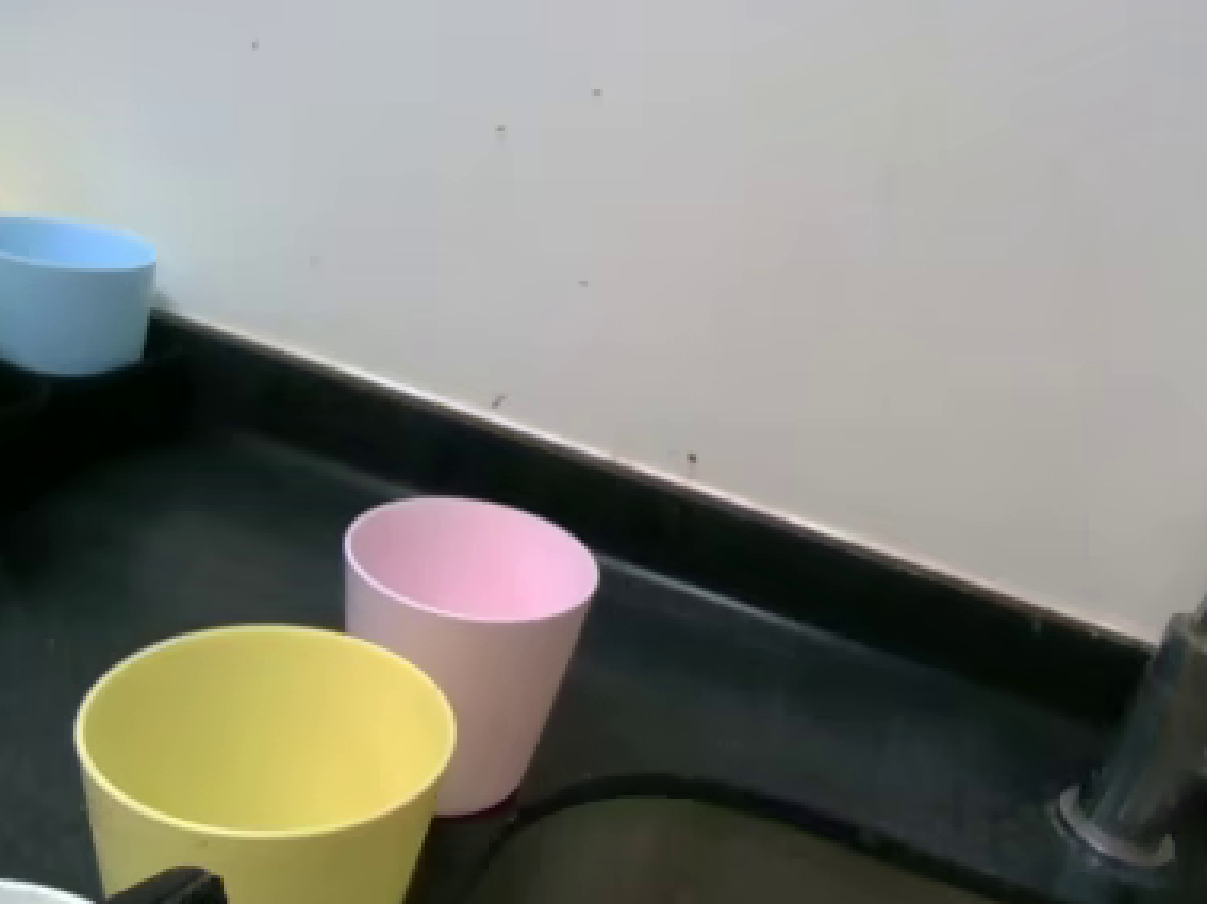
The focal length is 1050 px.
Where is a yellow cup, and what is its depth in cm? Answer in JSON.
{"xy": [266, 733], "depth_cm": 27.3}
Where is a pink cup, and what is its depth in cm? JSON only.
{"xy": [470, 576], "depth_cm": 35.7}
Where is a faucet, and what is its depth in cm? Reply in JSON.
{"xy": [1186, 739], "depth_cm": 41.2}
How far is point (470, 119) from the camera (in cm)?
48.2
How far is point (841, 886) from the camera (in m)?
0.408
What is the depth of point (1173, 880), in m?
0.434
